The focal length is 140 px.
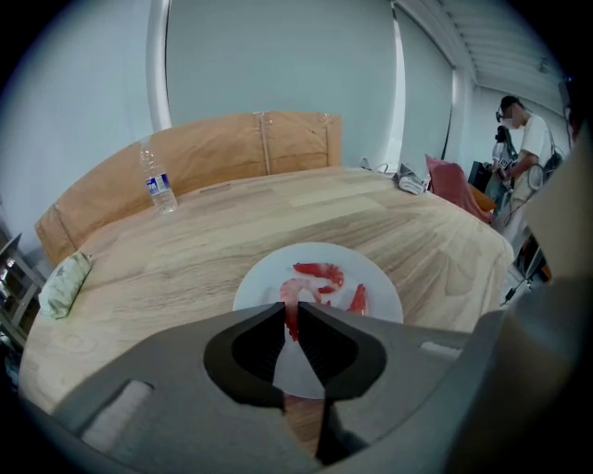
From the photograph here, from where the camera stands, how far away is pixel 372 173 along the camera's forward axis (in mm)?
569

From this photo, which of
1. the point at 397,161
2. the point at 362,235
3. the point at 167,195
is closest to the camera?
the point at 362,235

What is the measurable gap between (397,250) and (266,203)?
0.931ft

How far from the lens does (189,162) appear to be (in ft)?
1.471

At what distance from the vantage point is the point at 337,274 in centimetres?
14.3

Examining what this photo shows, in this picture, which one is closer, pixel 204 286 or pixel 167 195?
pixel 204 286

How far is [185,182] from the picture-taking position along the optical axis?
47.8 centimetres

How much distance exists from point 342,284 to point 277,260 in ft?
0.260

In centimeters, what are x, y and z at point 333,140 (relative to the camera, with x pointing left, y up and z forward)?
(-19.9, 50.4, 64.4)

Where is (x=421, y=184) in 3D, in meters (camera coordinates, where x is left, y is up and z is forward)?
(-0.415, 0.167, 0.355)

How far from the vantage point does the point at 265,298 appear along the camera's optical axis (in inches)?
5.11

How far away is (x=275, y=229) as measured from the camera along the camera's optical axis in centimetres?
23.7

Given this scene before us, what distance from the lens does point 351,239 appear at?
0.204m

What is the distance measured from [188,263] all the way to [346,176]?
57.0 centimetres

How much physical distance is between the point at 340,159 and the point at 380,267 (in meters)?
0.746

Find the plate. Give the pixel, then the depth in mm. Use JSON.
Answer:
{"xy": [376, 283], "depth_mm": 129}

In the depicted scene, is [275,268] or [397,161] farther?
[397,161]

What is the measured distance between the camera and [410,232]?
20.9 centimetres
